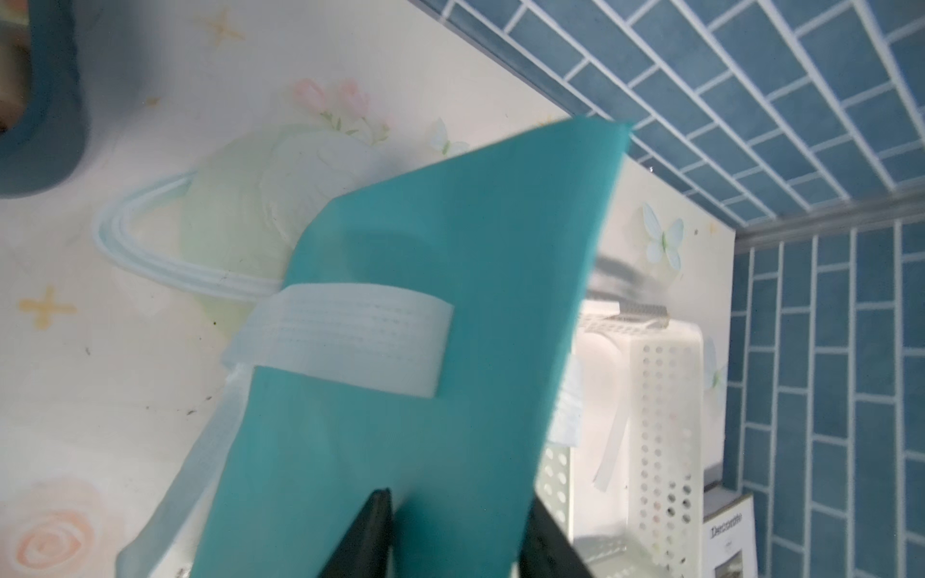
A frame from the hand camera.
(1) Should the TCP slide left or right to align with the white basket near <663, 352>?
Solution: right
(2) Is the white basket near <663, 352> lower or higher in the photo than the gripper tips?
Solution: higher
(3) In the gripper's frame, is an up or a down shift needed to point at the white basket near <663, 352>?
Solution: down
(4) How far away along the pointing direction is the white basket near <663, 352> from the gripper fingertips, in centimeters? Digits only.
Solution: 26.4
